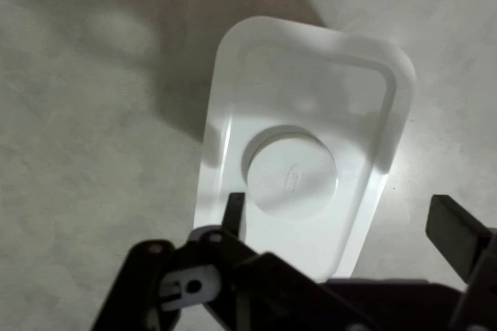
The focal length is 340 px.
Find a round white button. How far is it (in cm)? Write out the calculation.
Pixel: (291, 173)
Opposite edges: (249, 168), (337, 183)
Apparent size = √((337 − 249)² + (183 − 168)²) = 89 px
Physical size ≈ 5.1 cm
Depth = focal length × physical size / apparent size = 340 × 5.1 / 89 = 19.5 cm
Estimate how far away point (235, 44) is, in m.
0.168
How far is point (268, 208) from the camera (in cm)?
19.6
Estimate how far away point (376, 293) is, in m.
0.092
